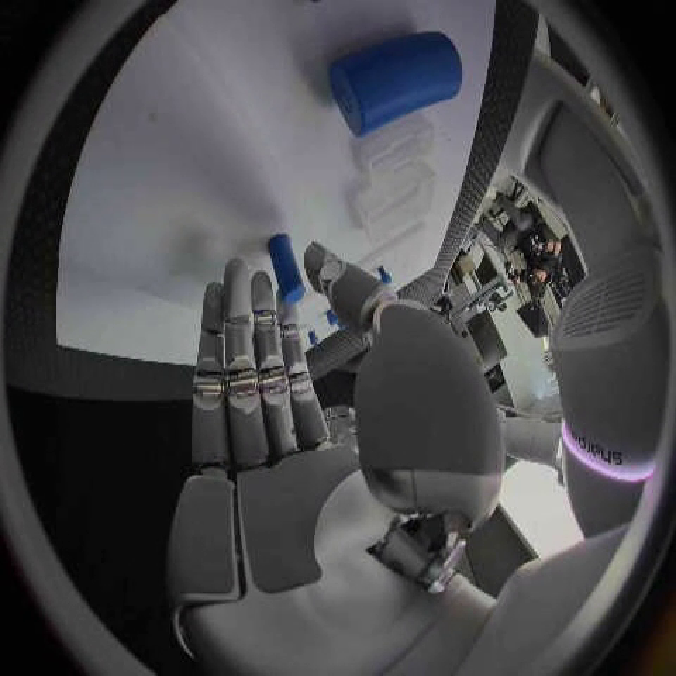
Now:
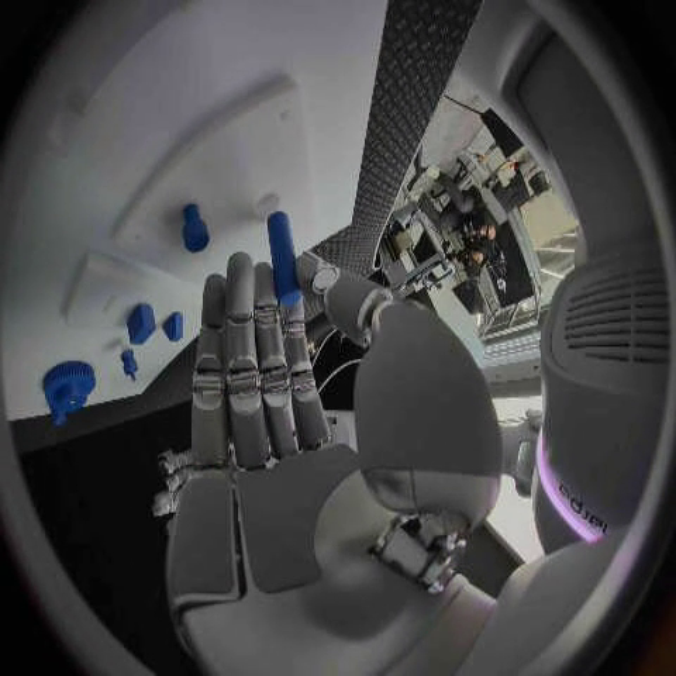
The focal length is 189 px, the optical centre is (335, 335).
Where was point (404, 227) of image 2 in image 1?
[466, 251]
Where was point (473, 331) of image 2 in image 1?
[541, 355]
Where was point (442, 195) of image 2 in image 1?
[501, 214]
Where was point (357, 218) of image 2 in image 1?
[437, 262]
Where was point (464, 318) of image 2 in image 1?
[528, 341]
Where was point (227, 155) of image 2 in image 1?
[399, 246]
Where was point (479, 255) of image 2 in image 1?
[542, 273]
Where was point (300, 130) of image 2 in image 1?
[423, 233]
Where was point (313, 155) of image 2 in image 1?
[425, 241]
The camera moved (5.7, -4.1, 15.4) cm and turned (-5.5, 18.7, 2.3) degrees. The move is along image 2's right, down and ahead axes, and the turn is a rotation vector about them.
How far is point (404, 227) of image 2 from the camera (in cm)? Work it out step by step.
Same point in image 1: (466, 251)
Lens distortion: too large to triangulate
Estimated depth ≈ 118.2 cm
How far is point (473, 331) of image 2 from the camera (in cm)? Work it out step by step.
Same point in image 1: (541, 355)
Lens distortion: too large to triangulate
Estimated depth ≈ 316.1 cm
